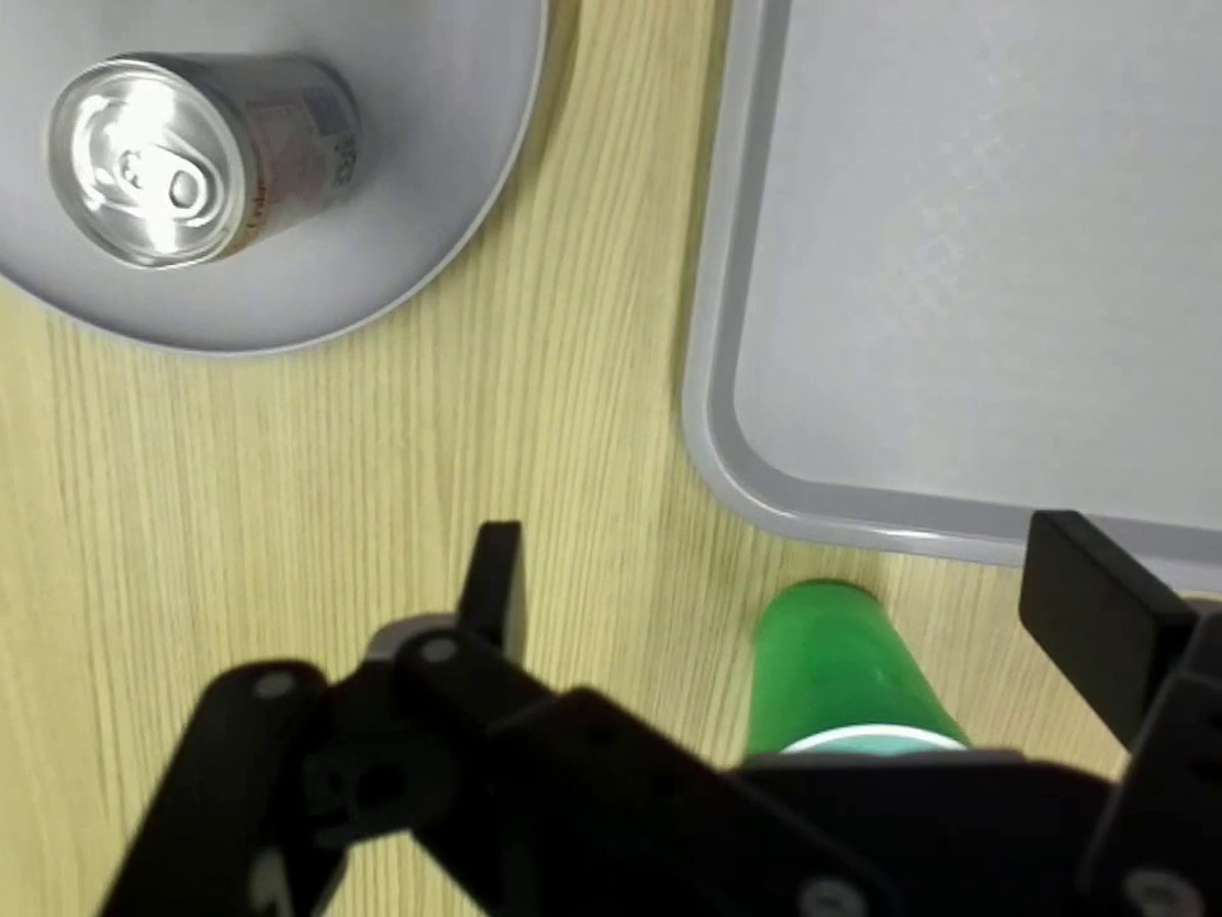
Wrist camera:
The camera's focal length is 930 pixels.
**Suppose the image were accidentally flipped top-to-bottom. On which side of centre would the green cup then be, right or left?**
right

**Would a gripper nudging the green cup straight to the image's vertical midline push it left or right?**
left

